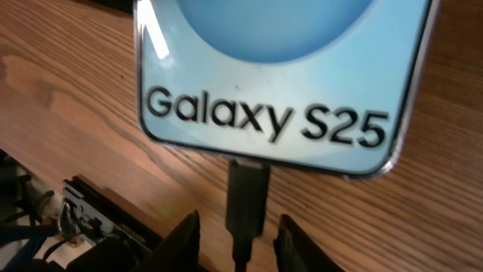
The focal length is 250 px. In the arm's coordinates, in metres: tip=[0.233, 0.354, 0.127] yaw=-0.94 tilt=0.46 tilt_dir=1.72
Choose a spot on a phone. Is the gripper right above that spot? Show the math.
Phone: at (277, 79)
Going straight down, the gripper lands at: (302, 144)
Error right in the picture ≈ 0.018 m (measured parallel to the ground, though from here the point appears left of the landing spot)
Error up in the picture ≈ 0.055 m
Picture right, in the arm's axes = (cos(yaw), sin(yaw)) = (cos(-0.94), sin(-0.94)) = (0.590, -0.808)
Picture up, in the arm's axes = (-sin(yaw), cos(yaw)) = (0.808, 0.590)
Move = error right × picture right + error up × picture up = 0.018 × (0.590, -0.808) + 0.055 × (0.808, 0.590) = (0.055, 0.018) m
Goal = tip + move = (0.233, 0.354) + (0.055, 0.018) = (0.288, 0.372) m
Length of the move = √(0.055² + 0.018²) = 0.058 m
Lined up (within 0.02 m)? 0.058 ≥ 0.02, so no
